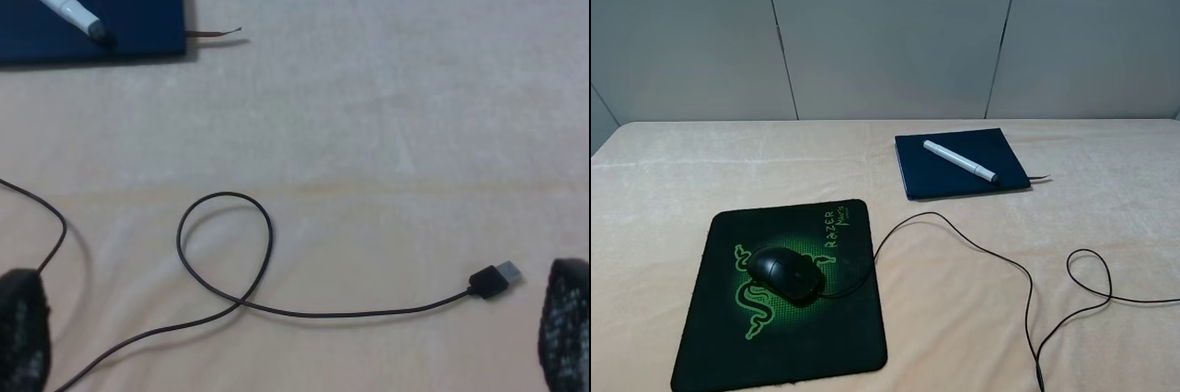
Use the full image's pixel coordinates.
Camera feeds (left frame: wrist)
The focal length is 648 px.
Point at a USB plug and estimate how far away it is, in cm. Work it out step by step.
Location: (494, 276)
Endpoints: (469, 293), (517, 269)
Span in pixels = √((517 − 469)² + (293 − 269)²) = 54 px
True span ≈ 3.3 cm
Distance = focal length × true span / span in pixels = 648 × 3.3 / 54 = 39.6 cm
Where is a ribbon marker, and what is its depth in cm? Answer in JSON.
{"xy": [212, 34], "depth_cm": 52.4}
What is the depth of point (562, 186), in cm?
44.9
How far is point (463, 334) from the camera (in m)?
0.377
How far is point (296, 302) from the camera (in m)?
0.384
